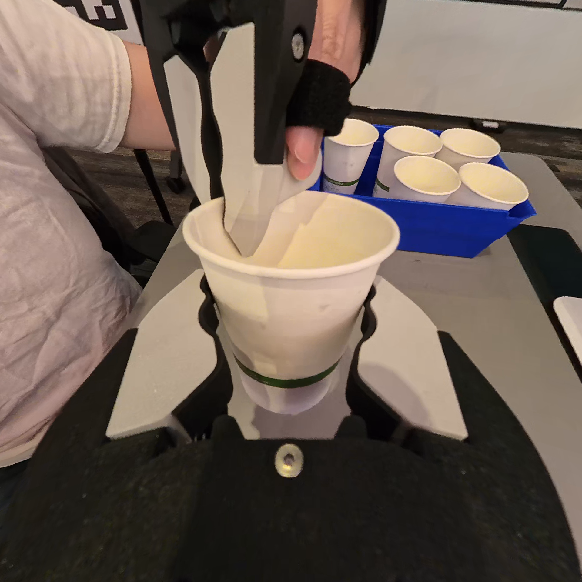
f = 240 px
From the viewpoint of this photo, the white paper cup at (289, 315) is 9 cm away.
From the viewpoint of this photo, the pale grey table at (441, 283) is 37 cm away.
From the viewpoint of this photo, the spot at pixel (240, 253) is 14 cm away.
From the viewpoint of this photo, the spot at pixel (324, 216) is 13 cm away.
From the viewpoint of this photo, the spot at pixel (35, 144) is 25 cm away.
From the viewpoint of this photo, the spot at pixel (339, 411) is 27 cm away.
